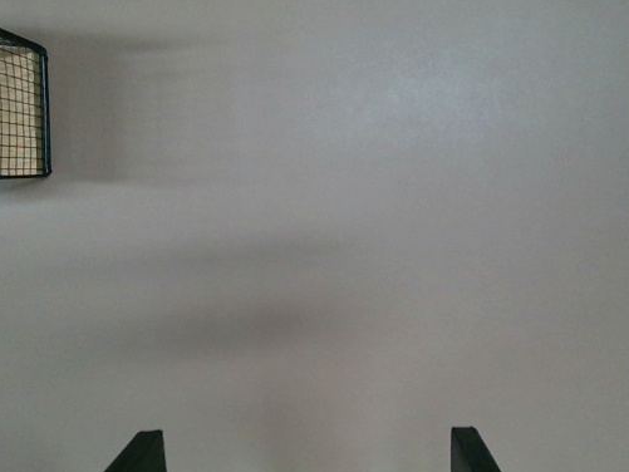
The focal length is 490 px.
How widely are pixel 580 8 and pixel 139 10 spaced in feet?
1.73

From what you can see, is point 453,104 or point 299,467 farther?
point 299,467

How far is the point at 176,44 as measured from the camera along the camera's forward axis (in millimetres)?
611

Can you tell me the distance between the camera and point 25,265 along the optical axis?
0.67 metres

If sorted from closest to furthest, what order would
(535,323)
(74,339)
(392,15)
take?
1. (392,15)
2. (535,323)
3. (74,339)

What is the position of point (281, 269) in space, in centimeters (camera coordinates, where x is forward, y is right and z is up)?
(64.7, -4.2, -4.5)

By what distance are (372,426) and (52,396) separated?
46.0 cm

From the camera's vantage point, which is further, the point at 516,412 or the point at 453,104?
the point at 516,412

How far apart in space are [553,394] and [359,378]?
27.2 centimetres

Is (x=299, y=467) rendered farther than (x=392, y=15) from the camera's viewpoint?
Yes

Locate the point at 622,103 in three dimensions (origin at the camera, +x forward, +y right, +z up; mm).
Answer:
(585, 380, 164)

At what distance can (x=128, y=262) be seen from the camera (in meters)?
0.66

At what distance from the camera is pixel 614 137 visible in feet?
1.94

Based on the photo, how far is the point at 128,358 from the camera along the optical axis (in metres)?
0.68

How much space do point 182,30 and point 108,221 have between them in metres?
0.26

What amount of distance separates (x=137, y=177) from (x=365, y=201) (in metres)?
0.29

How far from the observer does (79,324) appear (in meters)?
0.68

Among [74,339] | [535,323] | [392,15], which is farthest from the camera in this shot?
[74,339]

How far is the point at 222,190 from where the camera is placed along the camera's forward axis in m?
0.64

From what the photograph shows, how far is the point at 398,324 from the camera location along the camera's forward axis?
648mm

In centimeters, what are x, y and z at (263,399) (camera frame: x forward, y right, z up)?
(67.9, -7.2, -23.2)

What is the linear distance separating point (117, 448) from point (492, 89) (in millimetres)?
715

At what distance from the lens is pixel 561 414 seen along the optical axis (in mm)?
654
